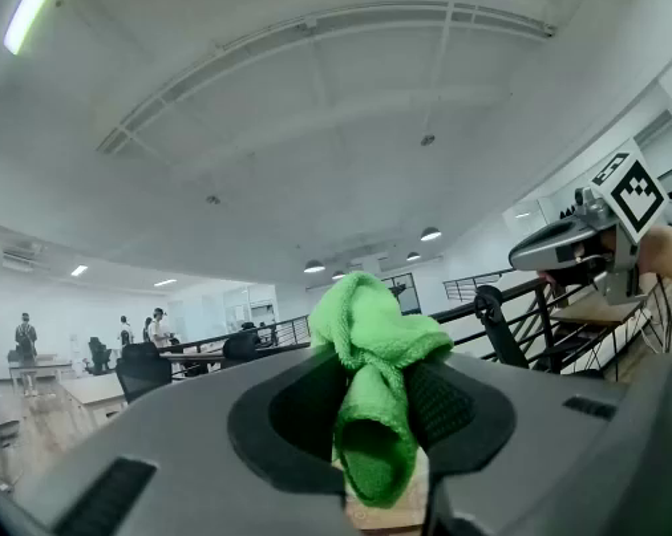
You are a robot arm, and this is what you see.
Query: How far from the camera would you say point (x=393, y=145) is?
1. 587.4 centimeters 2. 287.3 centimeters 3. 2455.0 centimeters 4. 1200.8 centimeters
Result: 2
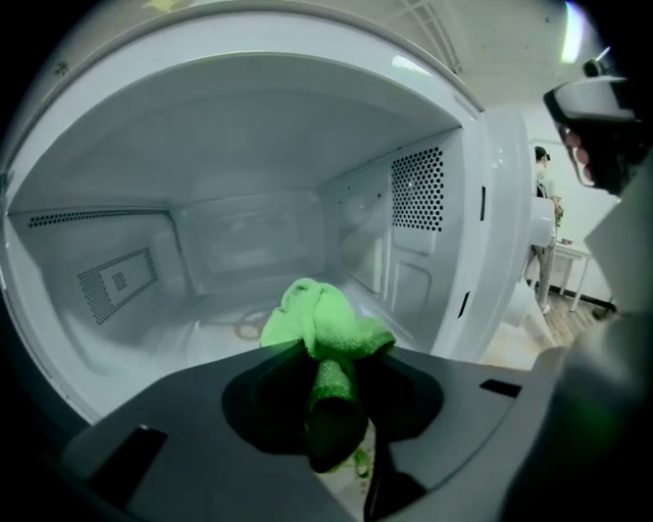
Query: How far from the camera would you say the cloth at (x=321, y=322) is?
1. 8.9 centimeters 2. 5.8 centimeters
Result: 1
